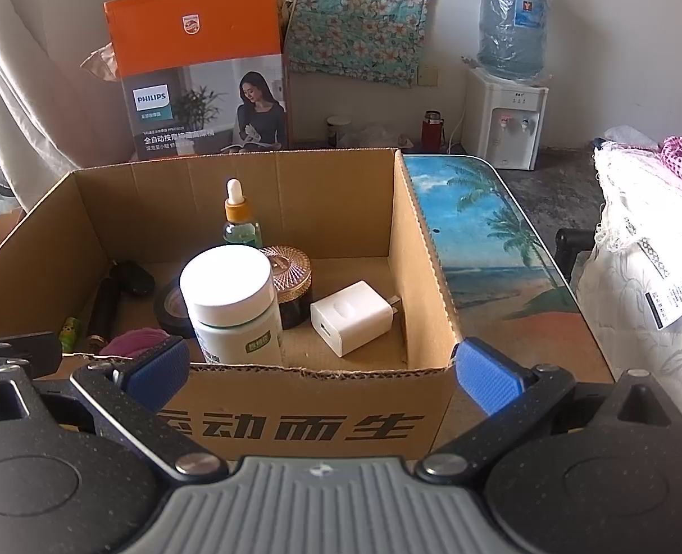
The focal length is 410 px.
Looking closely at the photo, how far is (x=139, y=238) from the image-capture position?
392mm

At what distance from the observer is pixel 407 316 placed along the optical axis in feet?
1.037

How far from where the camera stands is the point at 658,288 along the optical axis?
0.382 m

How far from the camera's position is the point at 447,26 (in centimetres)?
143.6

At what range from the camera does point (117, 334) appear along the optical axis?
1.095 ft

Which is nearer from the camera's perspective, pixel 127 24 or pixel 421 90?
pixel 127 24

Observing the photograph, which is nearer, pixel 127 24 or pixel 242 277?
pixel 242 277

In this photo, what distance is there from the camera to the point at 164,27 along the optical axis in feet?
2.772

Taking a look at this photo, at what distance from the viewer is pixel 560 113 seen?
1.617 meters

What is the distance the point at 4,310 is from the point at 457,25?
173.2cm

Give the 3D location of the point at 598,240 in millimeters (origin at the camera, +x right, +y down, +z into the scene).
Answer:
(374, -46, 529)

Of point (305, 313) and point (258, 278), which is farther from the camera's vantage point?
point (305, 313)

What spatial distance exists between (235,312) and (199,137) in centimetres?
100.8

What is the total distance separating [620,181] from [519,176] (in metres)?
1.176

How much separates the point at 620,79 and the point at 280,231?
192.6 cm

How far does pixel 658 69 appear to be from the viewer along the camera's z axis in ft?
4.578

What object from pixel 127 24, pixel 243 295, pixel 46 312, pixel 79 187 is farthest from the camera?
pixel 127 24

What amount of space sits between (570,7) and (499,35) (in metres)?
0.459

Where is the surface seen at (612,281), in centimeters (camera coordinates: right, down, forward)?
(39.0, 1.4, 51.4)

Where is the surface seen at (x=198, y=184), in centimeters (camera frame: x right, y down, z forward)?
(-12.9, -8.3, 36.0)

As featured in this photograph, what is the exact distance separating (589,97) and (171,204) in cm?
189.8

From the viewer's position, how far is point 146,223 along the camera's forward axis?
1.252 ft

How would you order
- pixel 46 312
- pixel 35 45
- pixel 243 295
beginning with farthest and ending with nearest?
pixel 35 45 → pixel 46 312 → pixel 243 295
